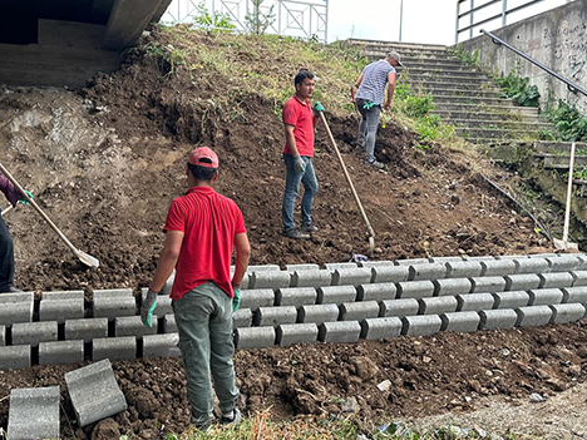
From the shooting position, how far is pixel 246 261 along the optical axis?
3746 millimetres

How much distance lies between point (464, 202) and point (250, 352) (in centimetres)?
458

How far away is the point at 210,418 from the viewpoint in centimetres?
360

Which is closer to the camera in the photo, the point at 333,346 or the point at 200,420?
the point at 200,420

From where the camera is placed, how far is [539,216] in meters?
8.26

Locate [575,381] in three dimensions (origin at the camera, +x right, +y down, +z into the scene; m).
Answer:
(2.28, 1.31, 4.87)

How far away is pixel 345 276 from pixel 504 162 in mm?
5529

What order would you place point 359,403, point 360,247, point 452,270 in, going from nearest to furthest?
point 359,403 < point 452,270 < point 360,247

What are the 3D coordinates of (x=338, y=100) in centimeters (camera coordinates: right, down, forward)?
(74, -199, 974)

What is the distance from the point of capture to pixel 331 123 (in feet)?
29.3

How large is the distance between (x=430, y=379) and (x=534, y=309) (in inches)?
59.1

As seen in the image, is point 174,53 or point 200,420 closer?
point 200,420

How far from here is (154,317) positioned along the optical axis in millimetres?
4324

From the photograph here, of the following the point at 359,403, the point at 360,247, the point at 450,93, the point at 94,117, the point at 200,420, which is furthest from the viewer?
the point at 450,93

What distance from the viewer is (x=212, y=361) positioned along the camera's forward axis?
370cm

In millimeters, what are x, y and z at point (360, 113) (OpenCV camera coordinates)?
(998, -1598, 8763)

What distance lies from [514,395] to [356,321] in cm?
132

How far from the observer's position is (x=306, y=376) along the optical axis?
444 cm

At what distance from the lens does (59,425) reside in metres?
3.58

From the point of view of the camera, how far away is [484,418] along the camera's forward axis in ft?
13.8

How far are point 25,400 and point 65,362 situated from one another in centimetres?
52

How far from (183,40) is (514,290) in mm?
6900

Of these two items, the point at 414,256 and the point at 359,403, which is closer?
the point at 359,403
